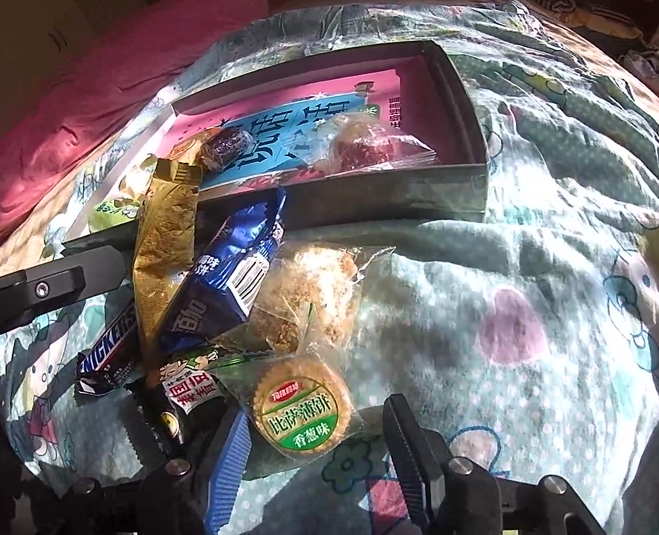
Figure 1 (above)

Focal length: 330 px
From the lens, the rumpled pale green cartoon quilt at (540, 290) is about twelve centimetres away.
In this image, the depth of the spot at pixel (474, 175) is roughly thirteen centimetres.
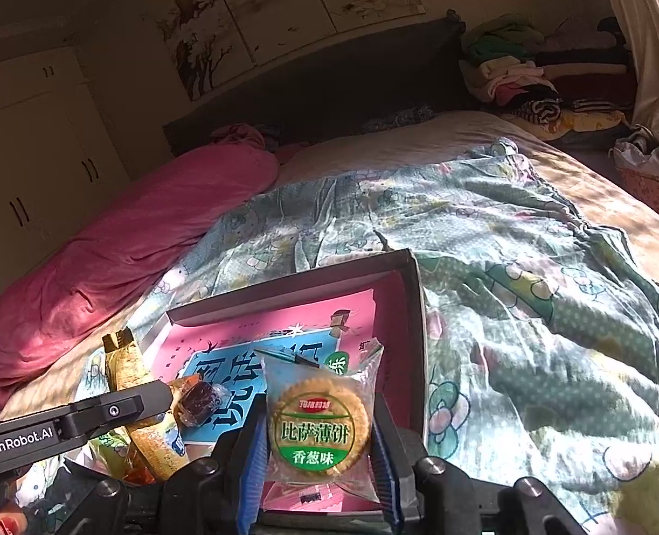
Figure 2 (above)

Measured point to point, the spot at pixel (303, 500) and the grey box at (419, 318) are thirteen centimetres apart.
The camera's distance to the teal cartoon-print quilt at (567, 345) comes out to sixteen centimetres.
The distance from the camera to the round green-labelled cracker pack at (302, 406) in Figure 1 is ten centimetres.
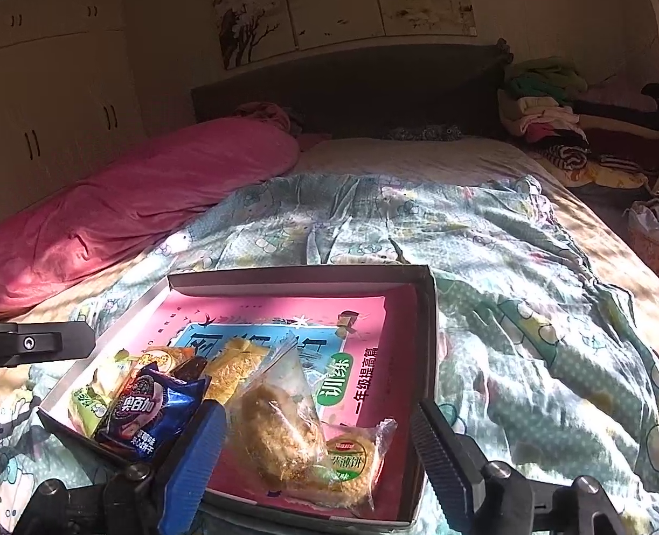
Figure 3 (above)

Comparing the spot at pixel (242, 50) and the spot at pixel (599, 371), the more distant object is the spot at pixel (242, 50).
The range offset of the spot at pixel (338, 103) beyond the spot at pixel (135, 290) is one hundred fifty-two centimetres.
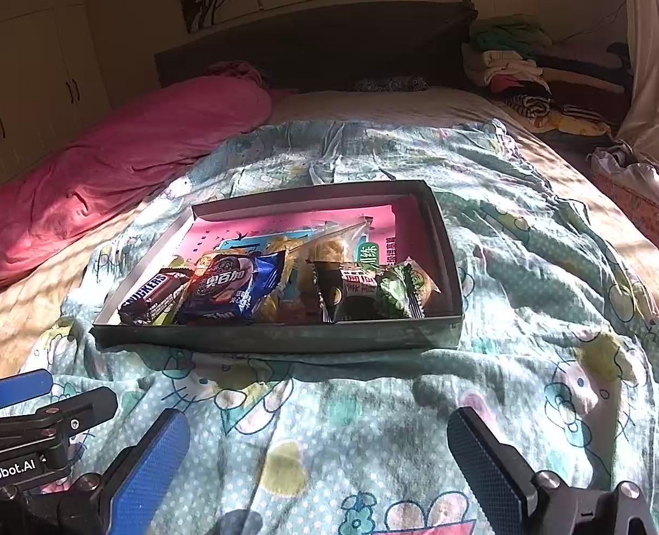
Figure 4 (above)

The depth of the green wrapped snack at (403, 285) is twenty-one centimetres.
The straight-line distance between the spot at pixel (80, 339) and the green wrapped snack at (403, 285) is twenty-nine centimetres.
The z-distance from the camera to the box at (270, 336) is twenty-one centimetres.
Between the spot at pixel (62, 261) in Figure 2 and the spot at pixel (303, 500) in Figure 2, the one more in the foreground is the spot at pixel (303, 500) in Figure 2.
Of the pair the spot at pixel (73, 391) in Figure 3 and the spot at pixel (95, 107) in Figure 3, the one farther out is the spot at pixel (95, 107) in Figure 3.
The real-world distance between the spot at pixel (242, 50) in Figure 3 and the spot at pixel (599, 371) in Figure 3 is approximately two hundred seventy centimetres.
